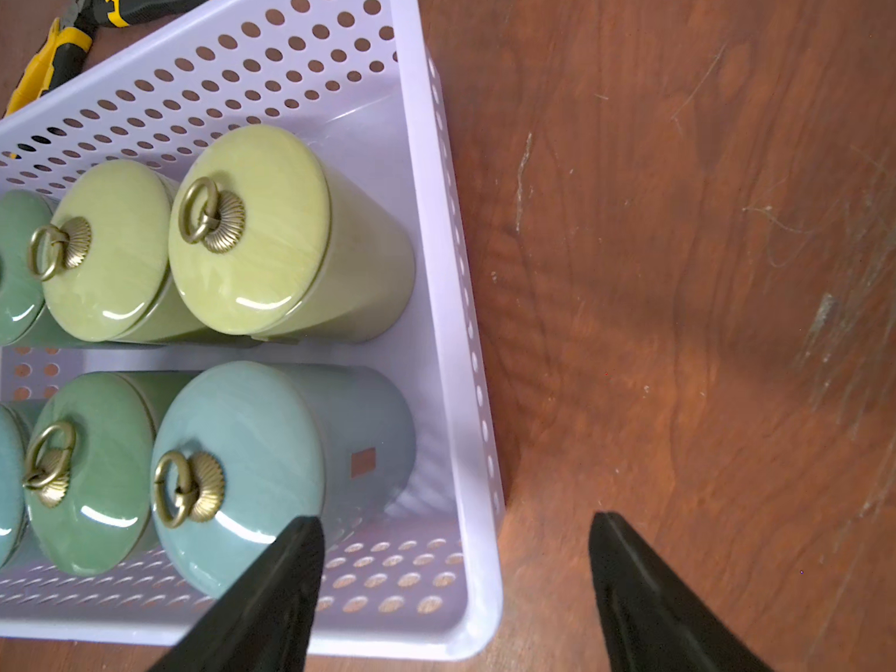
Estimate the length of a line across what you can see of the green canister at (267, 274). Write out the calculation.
True size ≈ 7.3 cm
Endpoints: (222, 331), (345, 179)
Size in pixels = sqrt((345 - 222)^2 + (331 - 179)^2) = 196 px
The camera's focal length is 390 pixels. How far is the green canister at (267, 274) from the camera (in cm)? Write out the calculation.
Distance from the camera = focal length * true size / size in pixels = 390 * 7.3 / 196 = 14.5 cm
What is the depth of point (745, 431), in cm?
16.5
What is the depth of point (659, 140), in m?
0.189
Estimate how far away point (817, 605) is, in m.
0.152
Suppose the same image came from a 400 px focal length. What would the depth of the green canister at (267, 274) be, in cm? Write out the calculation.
Distance from the camera = focal length * true size / size in pixels = 400 * 7.3 / 196 = 14.9 cm
